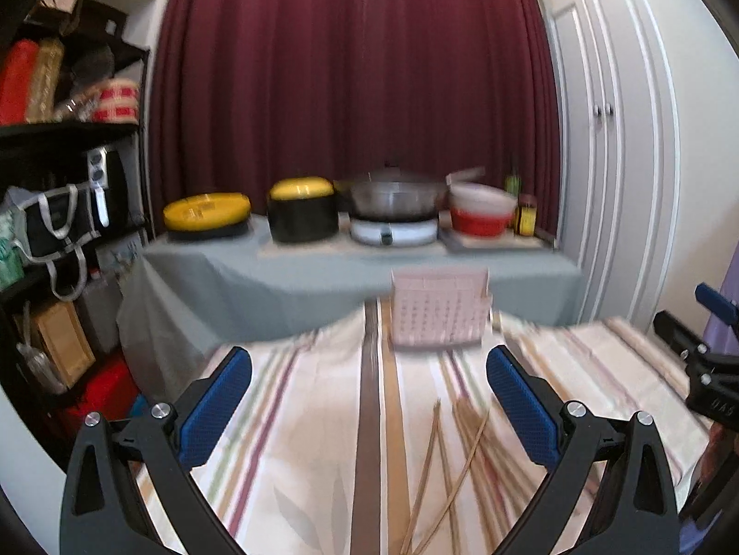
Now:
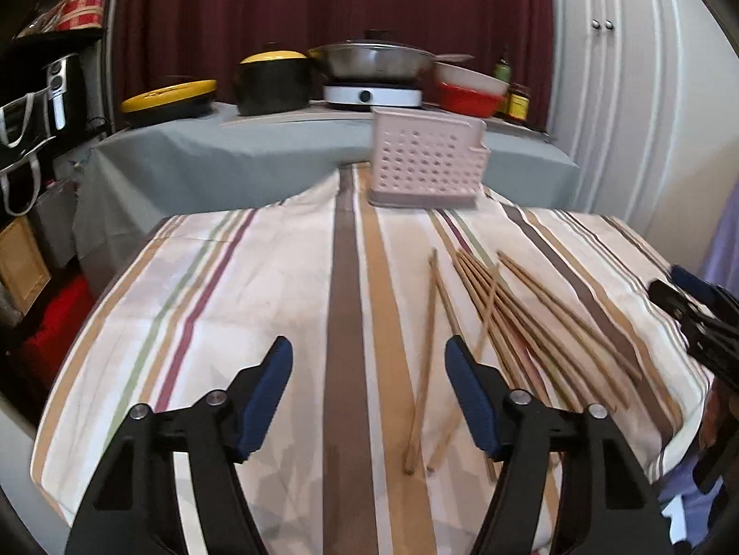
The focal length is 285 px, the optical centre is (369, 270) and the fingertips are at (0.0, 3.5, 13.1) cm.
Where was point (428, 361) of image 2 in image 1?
[423, 486]
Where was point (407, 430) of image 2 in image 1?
[404, 531]
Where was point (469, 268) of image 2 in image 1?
[464, 415]
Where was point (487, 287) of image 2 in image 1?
[475, 431]
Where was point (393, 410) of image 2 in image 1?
[396, 518]
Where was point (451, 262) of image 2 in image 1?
[451, 410]
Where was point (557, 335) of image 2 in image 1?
[523, 465]
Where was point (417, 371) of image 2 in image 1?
[414, 495]
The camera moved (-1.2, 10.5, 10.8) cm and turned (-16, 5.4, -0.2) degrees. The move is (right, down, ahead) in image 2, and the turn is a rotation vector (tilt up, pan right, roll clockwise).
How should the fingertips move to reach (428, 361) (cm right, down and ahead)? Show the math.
Match in image 1: (423, 486)
Lens distortion: too large to triangulate
Depth by eye ≈ 20.5 cm
Right of the camera ≈ 4.5 cm
Down from the camera ≈ 6.9 cm
From the fingertips = (right, down, depth) − fingertips = (4.5, 6.9, 20.5) − (0.0, 3.5, 13.1) = (4.5, 3.4, 7.4) cm
Is that point where the fingertips would close? no
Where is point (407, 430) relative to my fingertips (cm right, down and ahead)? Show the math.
Match in image 1: (404, 531)
Lens distortion: too large to triangulate
Depth by eye ≈ 16.6 cm
Right of the camera ≈ 2.6 cm
Down from the camera ≈ 10.6 cm
From the fingertips = (right, down, depth) − fingertips = (2.6, 10.6, 16.6) − (0.0, 3.5, 13.1) = (2.6, 7.1, 3.5) cm
Is that point where the fingertips would close? no
